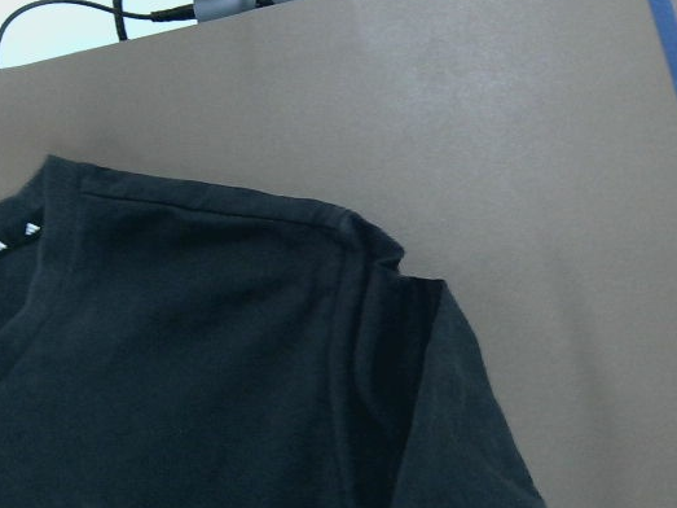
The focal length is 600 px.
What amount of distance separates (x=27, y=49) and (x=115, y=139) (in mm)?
171

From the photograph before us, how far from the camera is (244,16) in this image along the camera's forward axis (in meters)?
0.299

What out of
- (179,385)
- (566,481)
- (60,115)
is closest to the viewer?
(566,481)

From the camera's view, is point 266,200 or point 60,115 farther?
point 60,115

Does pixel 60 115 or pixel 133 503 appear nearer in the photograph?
pixel 133 503

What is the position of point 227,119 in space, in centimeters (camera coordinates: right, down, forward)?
(-5.4, -6.5, 29.0)

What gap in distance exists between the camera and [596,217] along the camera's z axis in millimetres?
260

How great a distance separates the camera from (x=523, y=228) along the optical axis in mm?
263

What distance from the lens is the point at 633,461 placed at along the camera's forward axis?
241 millimetres

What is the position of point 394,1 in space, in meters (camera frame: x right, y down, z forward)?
(0.027, -0.123, 0.291)

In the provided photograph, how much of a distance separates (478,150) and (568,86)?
52mm

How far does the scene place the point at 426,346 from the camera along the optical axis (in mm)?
250

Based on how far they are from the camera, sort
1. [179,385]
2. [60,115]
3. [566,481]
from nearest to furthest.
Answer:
[566,481] → [179,385] → [60,115]

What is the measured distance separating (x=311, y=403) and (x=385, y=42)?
0.173 m

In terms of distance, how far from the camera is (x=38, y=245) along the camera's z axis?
0.937ft

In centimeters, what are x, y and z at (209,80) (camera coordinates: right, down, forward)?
(-6.4, -8.5, 29.4)

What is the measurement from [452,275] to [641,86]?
0.402ft

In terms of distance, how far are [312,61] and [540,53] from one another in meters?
0.108

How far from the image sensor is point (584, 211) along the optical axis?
261 mm

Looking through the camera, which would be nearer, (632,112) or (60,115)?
(632,112)

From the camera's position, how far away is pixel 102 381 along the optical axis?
0.271 metres

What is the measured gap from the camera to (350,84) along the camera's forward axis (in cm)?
28.6

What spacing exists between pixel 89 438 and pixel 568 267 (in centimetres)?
22.3
